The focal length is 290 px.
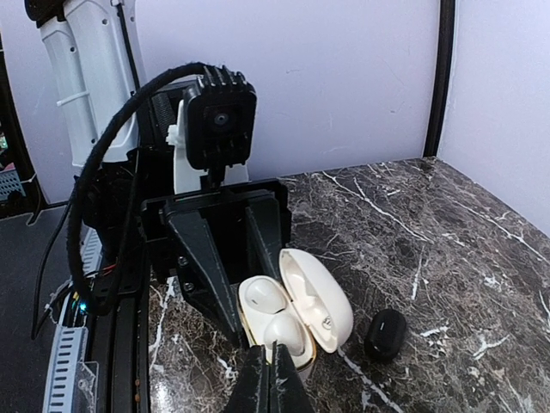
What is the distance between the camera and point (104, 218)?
0.35m

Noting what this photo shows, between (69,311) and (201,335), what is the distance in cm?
19.1

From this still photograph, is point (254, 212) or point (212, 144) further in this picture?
point (254, 212)

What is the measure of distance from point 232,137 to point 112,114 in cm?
16.4

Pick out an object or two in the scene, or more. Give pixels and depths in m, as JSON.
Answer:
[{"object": "dark oval case", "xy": [387, 332], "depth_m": 0.269}]

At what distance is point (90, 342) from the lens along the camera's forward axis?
0.912 ft

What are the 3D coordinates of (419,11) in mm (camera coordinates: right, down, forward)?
(372, -476, 541)

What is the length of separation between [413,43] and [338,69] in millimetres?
229

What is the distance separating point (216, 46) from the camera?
0.49m

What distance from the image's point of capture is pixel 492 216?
1.518 ft

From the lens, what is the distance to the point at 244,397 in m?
0.06

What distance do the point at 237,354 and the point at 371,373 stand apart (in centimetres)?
14.0

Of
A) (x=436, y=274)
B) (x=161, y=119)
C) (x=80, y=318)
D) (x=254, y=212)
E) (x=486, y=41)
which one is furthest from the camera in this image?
(x=486, y=41)

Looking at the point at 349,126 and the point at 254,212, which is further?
the point at 349,126

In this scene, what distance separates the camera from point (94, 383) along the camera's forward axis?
235 millimetres

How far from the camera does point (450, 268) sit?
1.201 ft

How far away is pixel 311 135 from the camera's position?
64.5 cm

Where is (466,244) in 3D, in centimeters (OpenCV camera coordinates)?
(32.6, 6.1, 40.4)
